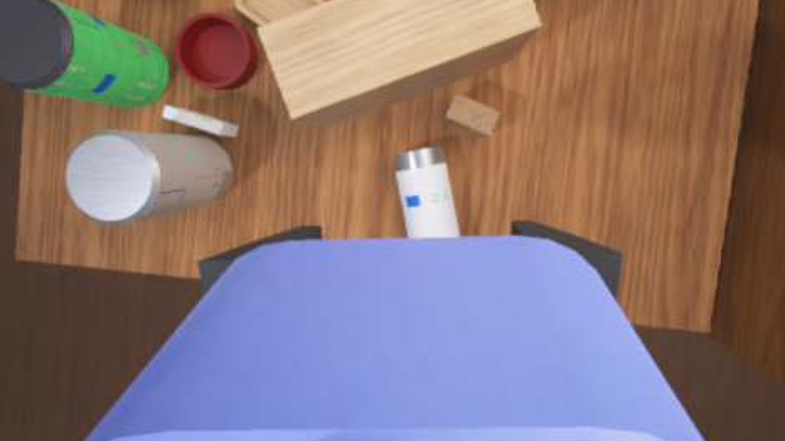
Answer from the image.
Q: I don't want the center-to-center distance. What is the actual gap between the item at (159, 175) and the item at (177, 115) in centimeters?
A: 1
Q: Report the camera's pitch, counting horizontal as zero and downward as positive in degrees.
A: 81
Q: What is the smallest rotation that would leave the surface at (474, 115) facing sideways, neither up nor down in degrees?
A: 89
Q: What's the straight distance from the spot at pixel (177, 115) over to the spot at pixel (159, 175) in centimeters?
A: 10
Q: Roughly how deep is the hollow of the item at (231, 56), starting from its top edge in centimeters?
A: 2
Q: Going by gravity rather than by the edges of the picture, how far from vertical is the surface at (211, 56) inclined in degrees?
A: 90
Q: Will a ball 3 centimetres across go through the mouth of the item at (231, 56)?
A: Yes.
